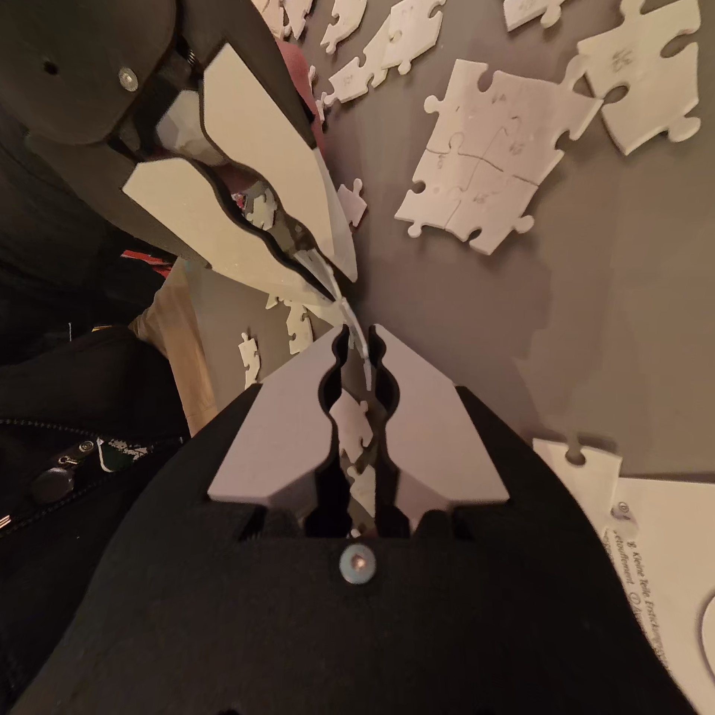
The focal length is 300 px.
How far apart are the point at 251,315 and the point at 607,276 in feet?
0.71

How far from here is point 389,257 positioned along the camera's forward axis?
0.15 metres

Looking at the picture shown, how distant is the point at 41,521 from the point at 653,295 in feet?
1.23

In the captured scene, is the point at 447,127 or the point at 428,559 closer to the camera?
the point at 428,559

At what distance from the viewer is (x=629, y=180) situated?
3.52 inches

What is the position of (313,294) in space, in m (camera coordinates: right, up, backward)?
(-0.021, 0.030, -0.142)

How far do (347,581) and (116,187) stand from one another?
0.501 ft

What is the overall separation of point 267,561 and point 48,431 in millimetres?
316

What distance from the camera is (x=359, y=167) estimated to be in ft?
0.53

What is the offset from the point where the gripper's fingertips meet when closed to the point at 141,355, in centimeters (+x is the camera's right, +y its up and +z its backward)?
(-25.2, -1.2, -19.8)

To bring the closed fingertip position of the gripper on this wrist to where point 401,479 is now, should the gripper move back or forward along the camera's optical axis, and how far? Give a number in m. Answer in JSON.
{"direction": "back", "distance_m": 0.084}

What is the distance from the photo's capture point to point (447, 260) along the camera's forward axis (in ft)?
0.42

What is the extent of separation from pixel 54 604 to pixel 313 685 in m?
0.30

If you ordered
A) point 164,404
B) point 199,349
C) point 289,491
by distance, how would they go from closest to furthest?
point 289,491
point 164,404
point 199,349

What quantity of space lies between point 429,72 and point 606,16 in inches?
2.50

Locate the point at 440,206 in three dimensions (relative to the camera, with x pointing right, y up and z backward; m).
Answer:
(0.035, 0.063, -0.126)

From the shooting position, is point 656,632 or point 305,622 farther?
point 656,632

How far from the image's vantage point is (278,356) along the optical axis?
0.21 m

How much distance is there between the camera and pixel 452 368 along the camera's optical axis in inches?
5.00

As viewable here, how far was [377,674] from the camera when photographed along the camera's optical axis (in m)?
0.04

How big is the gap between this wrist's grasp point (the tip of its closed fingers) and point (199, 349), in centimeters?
26.7

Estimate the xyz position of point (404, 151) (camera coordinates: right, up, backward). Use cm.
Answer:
(2.2, 9.7, -14.1)

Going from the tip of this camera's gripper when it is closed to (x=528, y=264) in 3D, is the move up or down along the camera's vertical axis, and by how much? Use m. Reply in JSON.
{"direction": "up", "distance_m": 0.019}

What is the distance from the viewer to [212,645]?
0.04 metres

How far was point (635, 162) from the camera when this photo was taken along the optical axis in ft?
0.29

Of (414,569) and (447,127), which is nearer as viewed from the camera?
(414,569)

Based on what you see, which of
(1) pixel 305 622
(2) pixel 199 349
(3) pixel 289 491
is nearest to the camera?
(1) pixel 305 622
